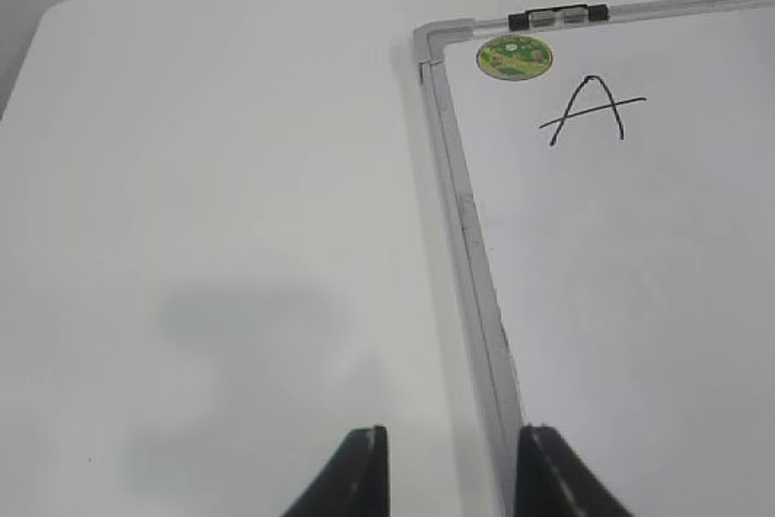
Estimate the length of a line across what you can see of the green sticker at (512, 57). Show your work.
Real span ≈ 5.7 cm
Edge pixels: (478, 57), (552, 57)
Span in the image = 552 - 478 = 74 px
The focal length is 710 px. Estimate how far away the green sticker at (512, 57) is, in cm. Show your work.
Depth = focal length · real span / span in the image = 710 · 5.7 / 74 = 54.7 cm
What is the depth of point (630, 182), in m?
0.471
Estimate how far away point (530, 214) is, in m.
0.455
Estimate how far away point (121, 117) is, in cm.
51.6
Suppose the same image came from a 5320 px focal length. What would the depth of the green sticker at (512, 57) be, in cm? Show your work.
Depth = focal length · real span / span in the image = 5320 · 5.7 / 74 = 409.8 cm
